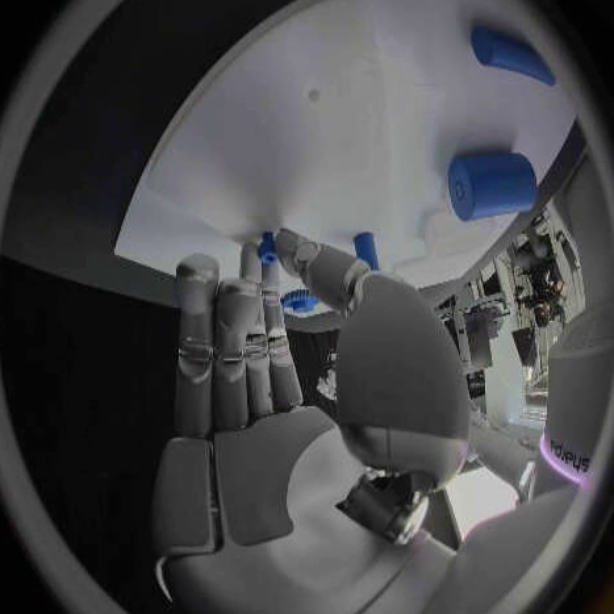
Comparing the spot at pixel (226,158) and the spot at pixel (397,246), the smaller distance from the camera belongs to the spot at pixel (226,158).
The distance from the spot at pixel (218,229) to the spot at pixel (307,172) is 7 cm.
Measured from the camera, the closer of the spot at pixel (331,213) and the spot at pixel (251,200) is the spot at pixel (251,200).
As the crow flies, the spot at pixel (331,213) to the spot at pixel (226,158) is 7 cm.
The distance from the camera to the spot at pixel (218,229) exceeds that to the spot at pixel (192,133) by 6 cm.
